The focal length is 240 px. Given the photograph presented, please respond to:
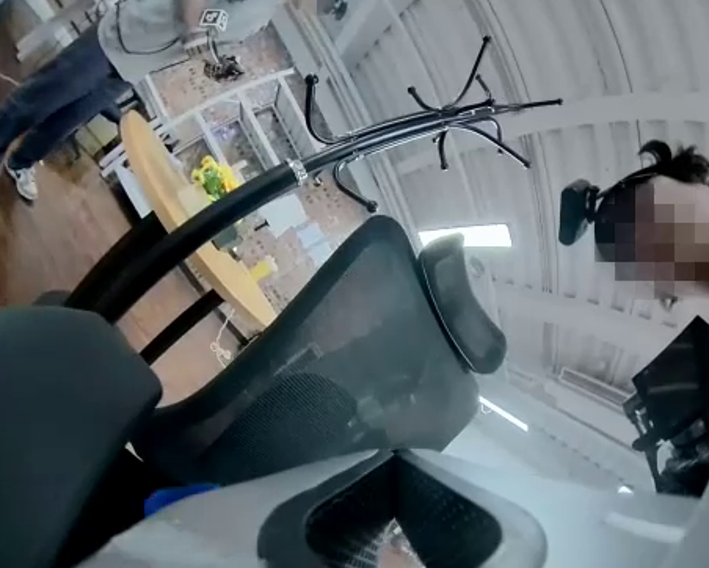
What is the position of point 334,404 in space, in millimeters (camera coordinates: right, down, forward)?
(-32, 171, 315)

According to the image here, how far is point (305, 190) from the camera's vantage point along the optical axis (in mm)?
2703

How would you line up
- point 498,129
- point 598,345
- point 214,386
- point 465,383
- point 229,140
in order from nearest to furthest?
point 214,386
point 465,383
point 498,129
point 598,345
point 229,140

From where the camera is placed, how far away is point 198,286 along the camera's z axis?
2.229 m

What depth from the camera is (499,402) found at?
9.582 feet

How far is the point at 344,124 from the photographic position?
271.0cm

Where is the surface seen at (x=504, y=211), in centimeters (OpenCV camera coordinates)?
(134.6, -72.5, 194.7)

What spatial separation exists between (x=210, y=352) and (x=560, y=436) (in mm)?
4274

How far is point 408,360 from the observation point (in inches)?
15.68

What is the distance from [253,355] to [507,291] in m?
2.647

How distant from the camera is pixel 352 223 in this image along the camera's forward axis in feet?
9.644

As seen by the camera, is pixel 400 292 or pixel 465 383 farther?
pixel 465 383

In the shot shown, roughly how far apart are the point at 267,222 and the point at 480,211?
2.063 metres

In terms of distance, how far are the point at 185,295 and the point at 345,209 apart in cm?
192.7

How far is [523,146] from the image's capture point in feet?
4.913

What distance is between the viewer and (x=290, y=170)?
1.194ft

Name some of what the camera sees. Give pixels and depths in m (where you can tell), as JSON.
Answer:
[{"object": "backrest", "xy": [338, 344], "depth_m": 0.333}, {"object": "coat rack", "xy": [461, 110]}]

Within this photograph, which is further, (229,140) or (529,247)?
(229,140)
